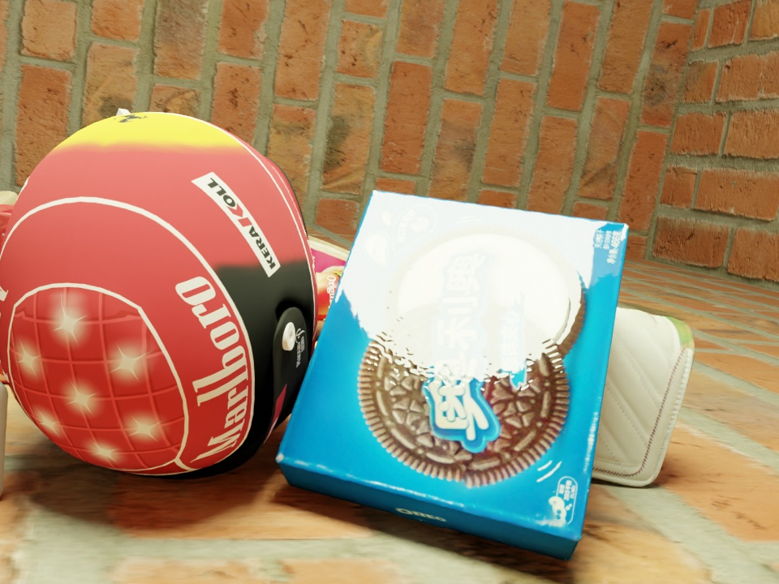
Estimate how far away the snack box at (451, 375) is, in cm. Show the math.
Endpoints: (505, 207), (426, 522)
Actual span ~ 23.1 cm
Apparent span = sqrt((505 - 426)**2 + (522 - 207)**2) = 325 px
Focal length ~ 740 px
Distance = focal length * actual span / apparent span = 740 * 23.1 / 325 = 52.6 cm
